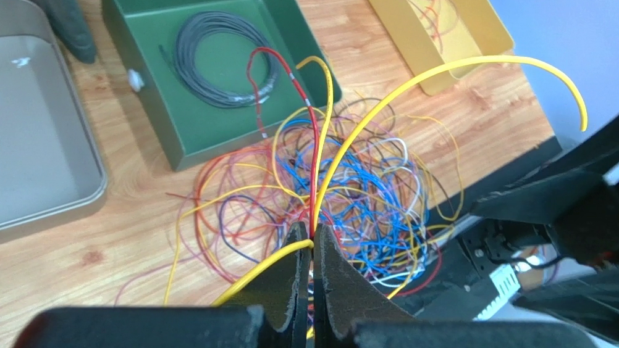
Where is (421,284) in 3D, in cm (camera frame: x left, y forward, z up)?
(-14.3, 50.4, -14.0)

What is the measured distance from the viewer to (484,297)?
54.2cm

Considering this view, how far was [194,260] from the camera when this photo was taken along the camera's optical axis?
397 mm

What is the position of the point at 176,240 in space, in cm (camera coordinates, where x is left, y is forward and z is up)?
(13.0, 39.4, -6.6)

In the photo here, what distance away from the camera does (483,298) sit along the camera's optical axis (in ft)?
1.773

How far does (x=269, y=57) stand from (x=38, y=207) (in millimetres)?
291

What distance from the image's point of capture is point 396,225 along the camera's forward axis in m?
0.496

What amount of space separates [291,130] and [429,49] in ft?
0.789

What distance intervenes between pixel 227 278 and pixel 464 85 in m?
0.489

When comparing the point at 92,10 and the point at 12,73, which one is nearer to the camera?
the point at 12,73

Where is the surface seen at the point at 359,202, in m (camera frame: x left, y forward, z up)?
(-0.062, 0.491, -0.035)

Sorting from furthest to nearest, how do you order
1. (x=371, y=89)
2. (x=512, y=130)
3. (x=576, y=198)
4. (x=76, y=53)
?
1. (x=512, y=130)
2. (x=371, y=89)
3. (x=76, y=53)
4. (x=576, y=198)

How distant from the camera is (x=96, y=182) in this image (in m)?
0.374

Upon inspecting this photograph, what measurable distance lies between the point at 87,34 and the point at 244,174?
196mm

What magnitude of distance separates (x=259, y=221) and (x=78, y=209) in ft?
0.576

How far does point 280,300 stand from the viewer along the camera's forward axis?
0.252 ft

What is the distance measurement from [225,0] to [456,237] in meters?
0.432

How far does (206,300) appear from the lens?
39.1cm

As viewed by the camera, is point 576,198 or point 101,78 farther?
point 101,78

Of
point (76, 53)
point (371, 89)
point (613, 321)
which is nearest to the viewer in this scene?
point (613, 321)

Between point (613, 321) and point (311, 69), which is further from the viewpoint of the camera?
point (311, 69)

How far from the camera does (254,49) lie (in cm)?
49.3

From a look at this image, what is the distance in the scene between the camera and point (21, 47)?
37.6 centimetres
